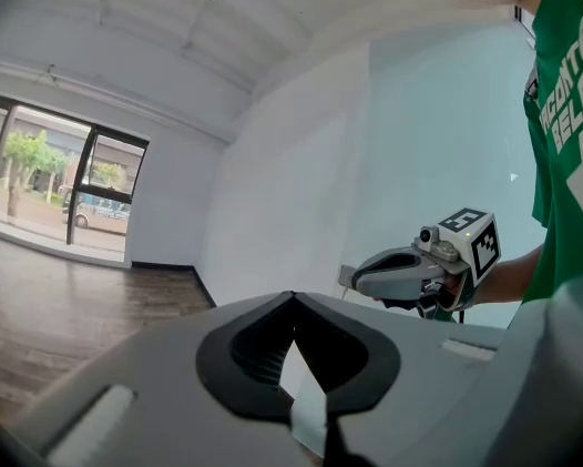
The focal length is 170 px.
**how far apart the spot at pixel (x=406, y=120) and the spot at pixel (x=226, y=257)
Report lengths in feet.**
roughly 5.5 ft

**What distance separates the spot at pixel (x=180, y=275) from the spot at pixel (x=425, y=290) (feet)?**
roughly 8.6 ft

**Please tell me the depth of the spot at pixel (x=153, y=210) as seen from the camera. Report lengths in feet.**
roughly 6.1 ft

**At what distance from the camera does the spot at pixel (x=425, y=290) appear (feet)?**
roughly 0.6 ft

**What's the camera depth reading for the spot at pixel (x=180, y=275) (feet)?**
roughly 6.9 ft

